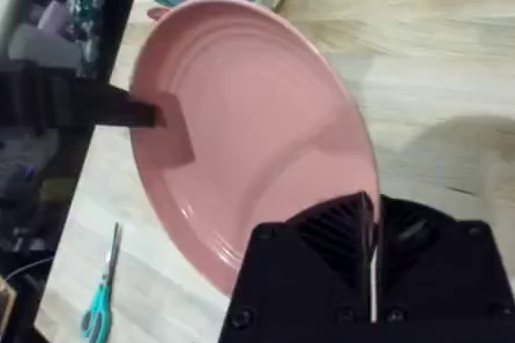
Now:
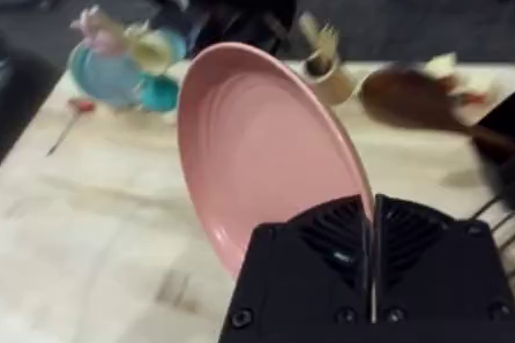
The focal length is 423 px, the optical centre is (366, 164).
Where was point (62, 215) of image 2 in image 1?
hidden
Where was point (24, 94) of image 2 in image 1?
[119, 7]
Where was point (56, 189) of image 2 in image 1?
hidden
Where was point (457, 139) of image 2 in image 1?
out of view
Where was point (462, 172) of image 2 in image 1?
out of view
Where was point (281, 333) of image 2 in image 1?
on the gripper
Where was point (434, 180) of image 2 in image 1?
out of view
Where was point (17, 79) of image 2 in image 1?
out of view
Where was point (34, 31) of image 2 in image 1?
out of view
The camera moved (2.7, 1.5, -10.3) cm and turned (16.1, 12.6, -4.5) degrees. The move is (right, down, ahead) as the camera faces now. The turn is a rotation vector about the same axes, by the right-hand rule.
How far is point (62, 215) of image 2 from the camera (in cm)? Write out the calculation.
Match in image 1: hidden, so can't triangulate
Estimated depth ≈ 72.6 cm
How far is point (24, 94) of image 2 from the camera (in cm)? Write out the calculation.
Match in image 1: (119, 7)
Lens distortion: small
Corrected for the turn = (119, 7) rotated by (-16.1, -12.6, 4.5) degrees = (10, 94)
Shift in x = 10 - 24 = -14 px
Pixels from centre = 10 - 366 = -356 px
Depth = (focal length · move right - pixels from centre · move ahead) / shift = (423 · 2.7 - (-356) · (-10.3)) / (-14) = (1142.1 - 3666.8) / (-14) = -2524.7 / (-14) = 180.3 cm
